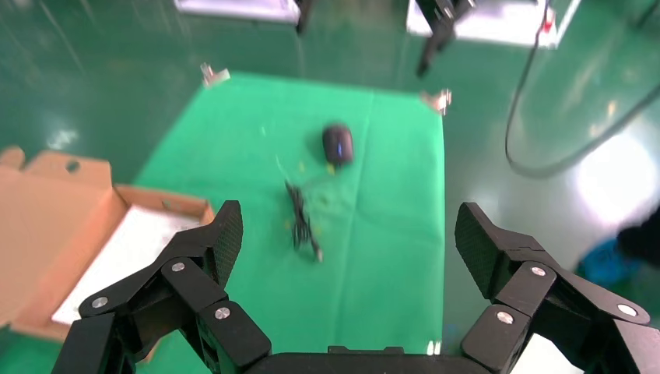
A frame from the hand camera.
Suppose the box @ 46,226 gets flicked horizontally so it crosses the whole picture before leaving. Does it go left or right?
right
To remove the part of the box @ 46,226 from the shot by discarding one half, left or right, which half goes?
left
